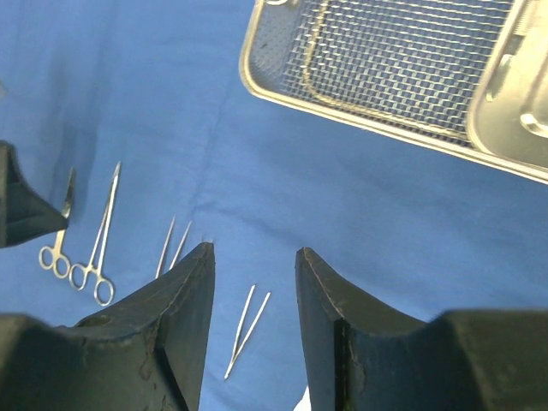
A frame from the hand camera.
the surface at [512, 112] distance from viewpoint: 25.9 cm.
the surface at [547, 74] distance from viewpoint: 25.1 cm.
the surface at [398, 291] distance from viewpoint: 29.3 cm.
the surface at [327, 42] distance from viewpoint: 30.8 cm.
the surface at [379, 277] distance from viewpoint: 29.8 cm.
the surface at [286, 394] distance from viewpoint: 33.0 cm.
